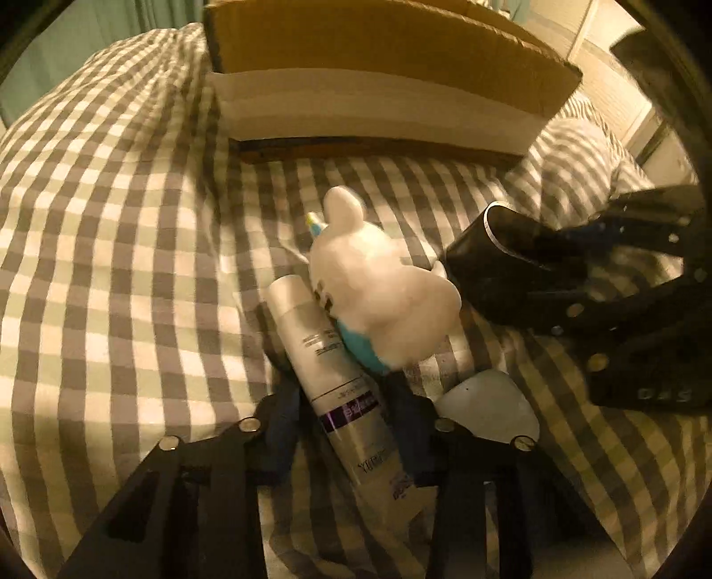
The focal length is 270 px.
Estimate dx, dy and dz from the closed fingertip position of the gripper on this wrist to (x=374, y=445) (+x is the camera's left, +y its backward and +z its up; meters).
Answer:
(-0.011, 0.040, -0.017)

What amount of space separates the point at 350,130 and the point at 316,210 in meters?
0.05

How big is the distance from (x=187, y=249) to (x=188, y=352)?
4.3 centimetres

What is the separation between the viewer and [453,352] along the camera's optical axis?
0.393 ft

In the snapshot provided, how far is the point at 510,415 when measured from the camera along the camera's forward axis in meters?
0.10

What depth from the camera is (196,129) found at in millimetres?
133

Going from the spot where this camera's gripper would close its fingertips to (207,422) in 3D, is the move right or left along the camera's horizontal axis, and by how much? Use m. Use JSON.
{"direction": "left", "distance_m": 0.045}

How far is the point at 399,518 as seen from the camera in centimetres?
7.7

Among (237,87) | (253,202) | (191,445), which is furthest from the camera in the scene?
(253,202)

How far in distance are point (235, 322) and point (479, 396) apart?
10.9 cm

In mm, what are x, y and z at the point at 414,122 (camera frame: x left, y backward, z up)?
(-41, -130, 106)

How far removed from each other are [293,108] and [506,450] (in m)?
0.17

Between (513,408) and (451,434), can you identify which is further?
(513,408)

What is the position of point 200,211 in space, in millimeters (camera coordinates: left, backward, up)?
(69, -112, 44)

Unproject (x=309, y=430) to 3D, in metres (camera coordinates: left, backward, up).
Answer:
(0.014, -0.100, -0.050)

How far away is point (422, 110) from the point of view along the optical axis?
12.0cm

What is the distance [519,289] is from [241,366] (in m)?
0.12

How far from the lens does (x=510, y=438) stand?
9.4cm

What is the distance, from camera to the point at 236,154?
147mm

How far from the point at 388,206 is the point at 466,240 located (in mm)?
48

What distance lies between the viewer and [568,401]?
0.303 ft

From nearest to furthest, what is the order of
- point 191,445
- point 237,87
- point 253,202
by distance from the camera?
point 191,445 < point 237,87 < point 253,202

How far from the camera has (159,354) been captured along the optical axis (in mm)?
78

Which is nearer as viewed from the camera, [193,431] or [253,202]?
[193,431]

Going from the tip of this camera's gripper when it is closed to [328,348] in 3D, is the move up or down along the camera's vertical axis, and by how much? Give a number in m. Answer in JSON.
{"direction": "up", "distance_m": 0.018}

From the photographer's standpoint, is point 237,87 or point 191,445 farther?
point 237,87

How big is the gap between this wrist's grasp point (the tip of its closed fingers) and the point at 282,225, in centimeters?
8.3
